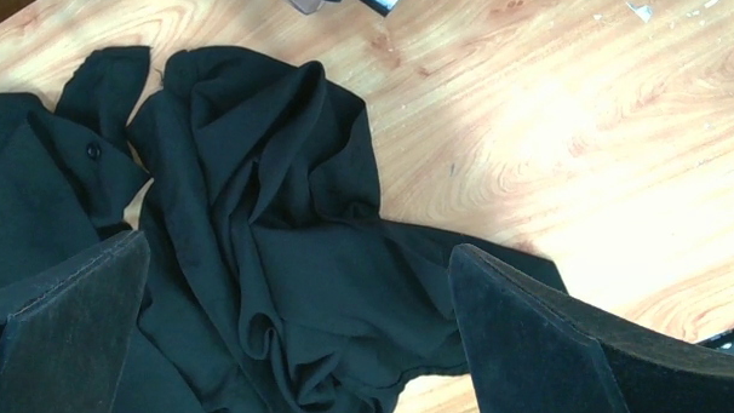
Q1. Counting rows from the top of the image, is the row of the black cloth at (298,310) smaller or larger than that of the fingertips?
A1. larger

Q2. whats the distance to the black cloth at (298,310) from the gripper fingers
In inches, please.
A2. 7.1

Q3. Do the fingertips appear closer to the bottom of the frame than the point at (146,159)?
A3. yes

